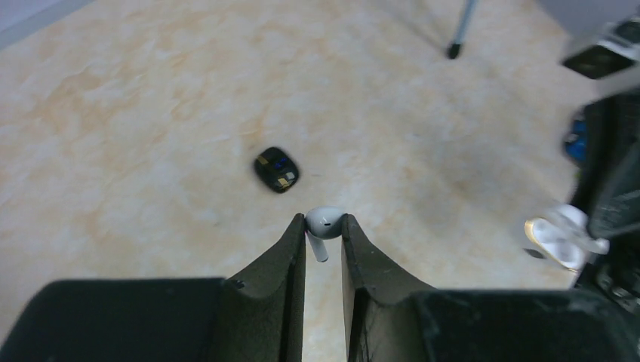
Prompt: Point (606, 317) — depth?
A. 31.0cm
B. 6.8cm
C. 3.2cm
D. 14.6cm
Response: C

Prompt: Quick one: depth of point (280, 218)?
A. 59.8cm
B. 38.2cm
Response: B

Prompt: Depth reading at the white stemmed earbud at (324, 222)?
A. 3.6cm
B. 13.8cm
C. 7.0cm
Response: B

